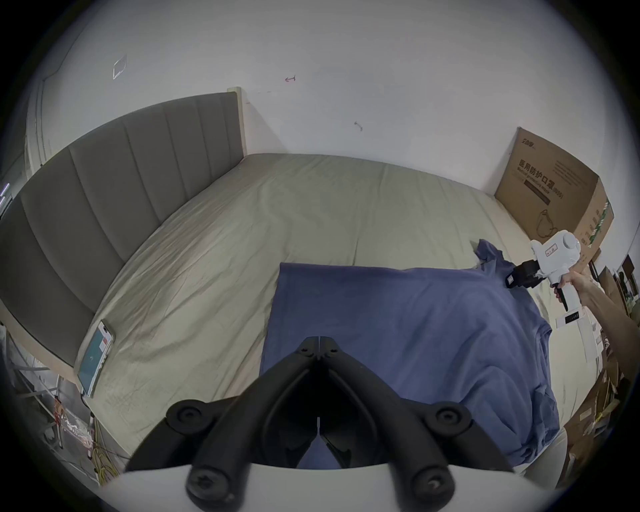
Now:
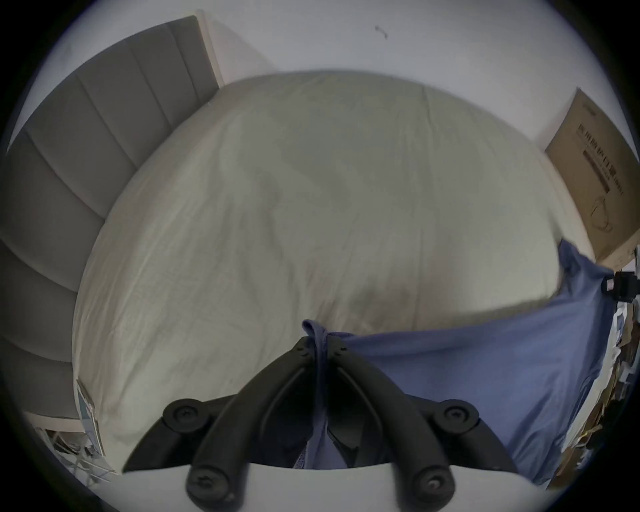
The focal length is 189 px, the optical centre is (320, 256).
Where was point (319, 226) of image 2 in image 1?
[312, 235]
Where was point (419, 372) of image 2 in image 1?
[360, 290]
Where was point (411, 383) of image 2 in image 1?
[356, 294]
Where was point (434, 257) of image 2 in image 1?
[366, 247]
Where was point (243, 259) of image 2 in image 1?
[277, 245]
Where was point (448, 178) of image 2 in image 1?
[381, 217]
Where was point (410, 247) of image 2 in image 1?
[353, 243]
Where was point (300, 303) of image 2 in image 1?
[303, 260]
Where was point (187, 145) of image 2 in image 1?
[232, 192]
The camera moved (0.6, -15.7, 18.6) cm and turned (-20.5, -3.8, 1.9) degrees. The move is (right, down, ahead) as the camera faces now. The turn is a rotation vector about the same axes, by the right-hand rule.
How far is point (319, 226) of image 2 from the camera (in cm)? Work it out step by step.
Same point in image 1: (312, 235)
Lens distortion: small
Corrected for the turn = (312, 235) rotated by (20.5, 3.8, -1.9) degrees = (322, 161)
Disparity in y = 161 - 226 = -65 px
Pixels from centre = 161 - 256 = -95 px
Depth = (focal length * move down - pixels from centre * move ahead) / disparity = (189 * (-15.7) - (-95) * 18.6) / (-65) = (-2967.3 - (-1767)) / (-65) = -1200.3 / (-65) = 18.5 cm
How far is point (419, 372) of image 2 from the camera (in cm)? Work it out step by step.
Same point in image 1: (360, 290)
Lens distortion: too large to triangulate
Depth: about 12.6 cm
